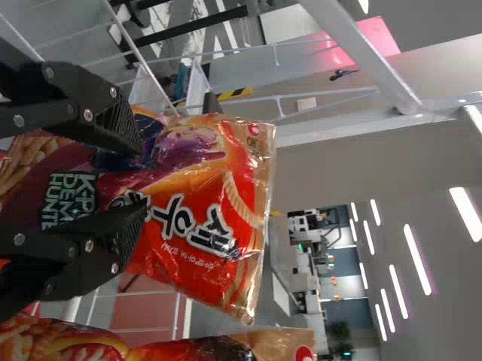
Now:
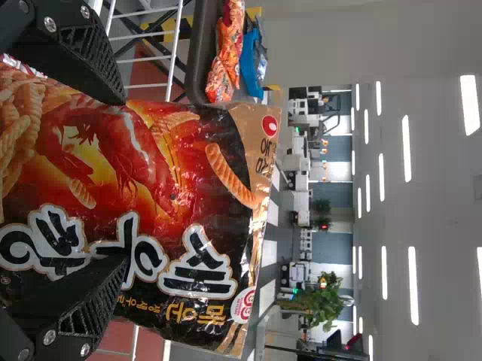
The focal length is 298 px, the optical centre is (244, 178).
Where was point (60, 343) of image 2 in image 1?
on the gripper
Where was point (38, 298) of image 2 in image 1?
on the gripper
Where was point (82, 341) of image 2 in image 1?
on the gripper
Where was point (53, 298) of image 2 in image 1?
on the gripper
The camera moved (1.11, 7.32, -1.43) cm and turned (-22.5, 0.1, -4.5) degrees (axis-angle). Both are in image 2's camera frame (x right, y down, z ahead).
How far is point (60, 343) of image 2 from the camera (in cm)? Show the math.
Same point in image 1: it moves with the camera, so can't triangulate
Depth by eye ≈ 9.8 cm
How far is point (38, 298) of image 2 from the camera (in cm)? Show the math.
Same point in image 1: it moves with the camera, so can't triangulate
Depth by eye ≈ 10.8 cm
